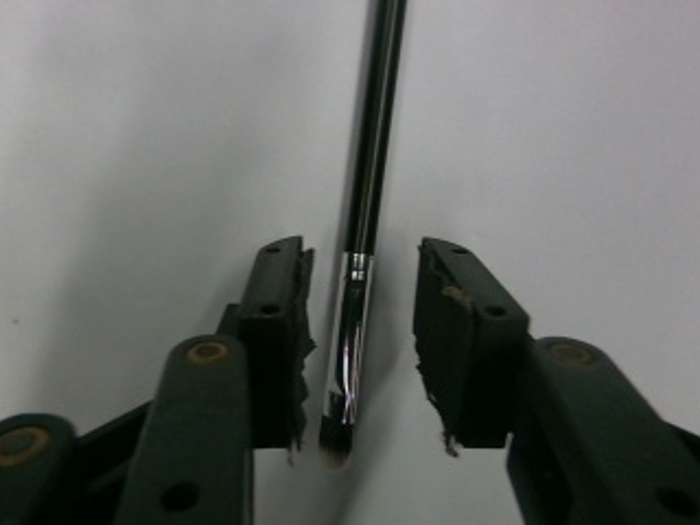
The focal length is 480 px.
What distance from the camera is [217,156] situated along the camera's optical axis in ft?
0.36

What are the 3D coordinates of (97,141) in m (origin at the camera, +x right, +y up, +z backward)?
(-0.059, 0.028, -0.106)

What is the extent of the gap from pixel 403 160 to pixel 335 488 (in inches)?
3.21

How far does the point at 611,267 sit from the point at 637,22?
0.06m

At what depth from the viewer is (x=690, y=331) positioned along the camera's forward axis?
0.403 ft

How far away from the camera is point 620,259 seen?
0.394 ft

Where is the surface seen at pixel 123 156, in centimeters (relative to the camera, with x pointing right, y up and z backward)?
(-5.3, 2.5, -10.7)

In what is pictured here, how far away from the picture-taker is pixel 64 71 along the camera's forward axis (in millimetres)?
105

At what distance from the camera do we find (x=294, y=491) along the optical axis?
11.5cm

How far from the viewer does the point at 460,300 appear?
7.6 centimetres

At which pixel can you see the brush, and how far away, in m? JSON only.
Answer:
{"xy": [368, 165], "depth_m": 0.112}

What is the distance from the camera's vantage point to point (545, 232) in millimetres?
118

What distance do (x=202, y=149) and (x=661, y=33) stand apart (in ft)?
0.37

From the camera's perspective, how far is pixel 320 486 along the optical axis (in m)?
0.12

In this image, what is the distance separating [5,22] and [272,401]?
10.6 cm
